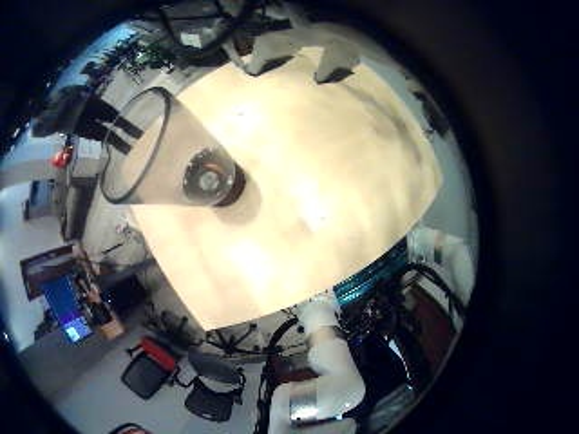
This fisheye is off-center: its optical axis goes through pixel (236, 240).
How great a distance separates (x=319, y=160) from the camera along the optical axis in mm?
248

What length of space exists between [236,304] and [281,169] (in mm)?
382

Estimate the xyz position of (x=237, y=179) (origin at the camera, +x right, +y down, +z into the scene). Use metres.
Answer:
(0.004, -0.120, 0.254)

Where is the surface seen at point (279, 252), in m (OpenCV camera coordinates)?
(0.105, 0.028, 0.315)

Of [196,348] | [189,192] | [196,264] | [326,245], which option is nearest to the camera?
[189,192]

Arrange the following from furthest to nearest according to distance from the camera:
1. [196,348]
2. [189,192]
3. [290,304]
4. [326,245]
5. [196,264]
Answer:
[196,348] → [196,264] → [290,304] → [326,245] → [189,192]

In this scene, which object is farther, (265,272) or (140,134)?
(265,272)

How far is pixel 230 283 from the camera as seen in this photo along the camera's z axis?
367mm

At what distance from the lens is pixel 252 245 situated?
0.330m

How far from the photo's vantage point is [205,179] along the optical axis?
0.158 m

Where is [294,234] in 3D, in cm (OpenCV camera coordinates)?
(13.5, -1.5, 29.9)

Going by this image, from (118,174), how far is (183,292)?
0.412m

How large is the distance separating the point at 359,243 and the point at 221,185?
1.117ft

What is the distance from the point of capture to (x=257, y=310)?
0.364 m

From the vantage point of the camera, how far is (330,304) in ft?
1.075

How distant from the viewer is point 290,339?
1.208m

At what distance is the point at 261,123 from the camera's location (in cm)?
26.1

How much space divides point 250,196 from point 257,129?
0.564 feet

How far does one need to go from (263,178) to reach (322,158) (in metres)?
0.150

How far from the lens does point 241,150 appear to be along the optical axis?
11.39 inches

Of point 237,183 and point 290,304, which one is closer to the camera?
point 237,183

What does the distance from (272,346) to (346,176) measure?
0.570 m

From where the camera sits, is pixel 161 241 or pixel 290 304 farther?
pixel 161 241
